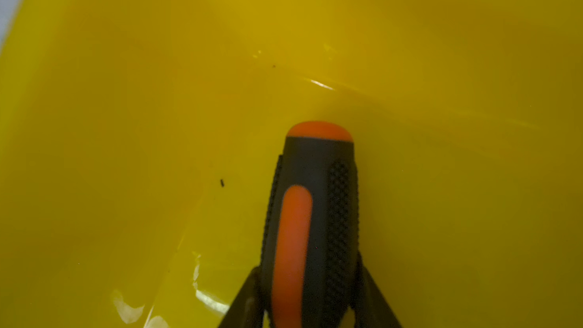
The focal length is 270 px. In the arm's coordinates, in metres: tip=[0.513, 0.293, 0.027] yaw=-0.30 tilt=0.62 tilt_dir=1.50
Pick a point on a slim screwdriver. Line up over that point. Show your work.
Slim screwdriver: at (308, 207)
Going straight down, the gripper lands at: (306, 277)
Error right in the image ≈ 0.004 m
Error up in the image ≈ 0.026 m
Image right, in the arm's axes = (cos(yaw), sin(yaw)) = (cos(-0.30), sin(-0.30)) = (0.955, -0.296)
Image up, in the arm's axes = (-sin(yaw), cos(yaw)) = (0.296, 0.955)
Move = error right × image right + error up × image up = 0.004 × (0.955, -0.296) + 0.026 × (0.296, 0.955) = (0.012, 0.024) m
New position = tip + move = (0.513, 0.293) + (0.012, 0.024) = (0.525, 0.317) m
Length of the move = √(0.012² + 0.024²) = 0.027 m
Lined up already (within 0.02 m)? 0.027 ≥ 0.02, so no
